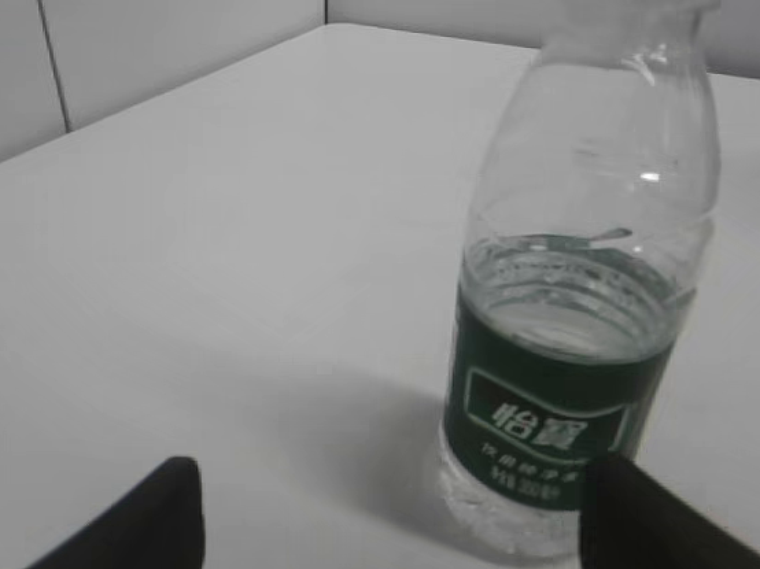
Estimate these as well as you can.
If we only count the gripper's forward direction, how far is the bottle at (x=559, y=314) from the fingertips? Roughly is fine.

Looks like 0.06 meters.

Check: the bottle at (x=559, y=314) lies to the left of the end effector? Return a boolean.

False

